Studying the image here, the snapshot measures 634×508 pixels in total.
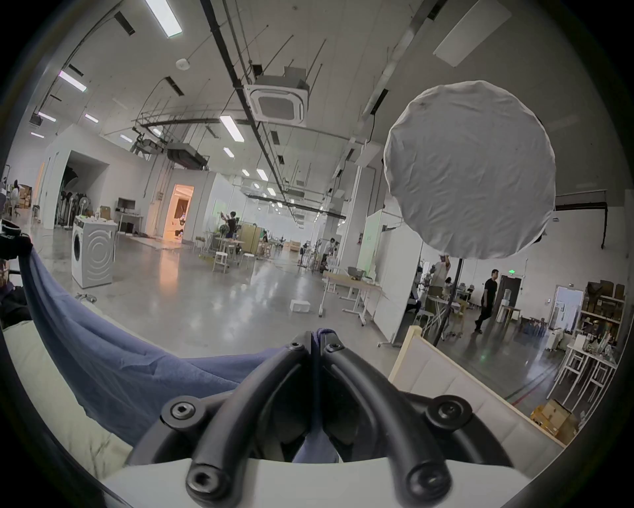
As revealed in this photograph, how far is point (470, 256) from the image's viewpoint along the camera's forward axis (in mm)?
725

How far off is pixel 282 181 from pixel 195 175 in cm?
351.3

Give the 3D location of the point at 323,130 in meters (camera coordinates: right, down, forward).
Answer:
(0.188, -4.095, 5.326)

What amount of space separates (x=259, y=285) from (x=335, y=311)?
174.5cm

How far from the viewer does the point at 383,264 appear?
342.3cm

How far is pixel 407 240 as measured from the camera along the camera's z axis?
264.2cm

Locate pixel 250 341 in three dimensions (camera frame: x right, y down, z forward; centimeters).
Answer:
(-72.9, 94.3, 181.0)

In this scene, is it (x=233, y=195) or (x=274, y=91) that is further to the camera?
(x=233, y=195)

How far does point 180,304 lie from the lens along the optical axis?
6.703 feet

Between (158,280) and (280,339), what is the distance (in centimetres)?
245.7

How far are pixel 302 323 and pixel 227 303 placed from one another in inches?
47.28

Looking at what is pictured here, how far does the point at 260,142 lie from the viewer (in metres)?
4.358

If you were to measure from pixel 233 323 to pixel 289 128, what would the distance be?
622.3 centimetres

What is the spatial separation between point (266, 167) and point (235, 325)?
6.575 metres

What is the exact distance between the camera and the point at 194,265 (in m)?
4.060

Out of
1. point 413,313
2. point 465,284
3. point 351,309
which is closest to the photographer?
point 351,309

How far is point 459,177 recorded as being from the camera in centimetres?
58.1

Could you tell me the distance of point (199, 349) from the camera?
4.533 ft

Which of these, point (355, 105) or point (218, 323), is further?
point (355, 105)

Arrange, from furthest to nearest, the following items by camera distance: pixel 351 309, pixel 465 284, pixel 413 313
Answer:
1. pixel 465 284
2. pixel 413 313
3. pixel 351 309

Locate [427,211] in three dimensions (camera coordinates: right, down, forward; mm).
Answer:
(521, -200, 773)

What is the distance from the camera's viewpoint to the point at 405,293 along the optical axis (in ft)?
7.680

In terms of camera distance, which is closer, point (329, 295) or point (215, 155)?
point (329, 295)
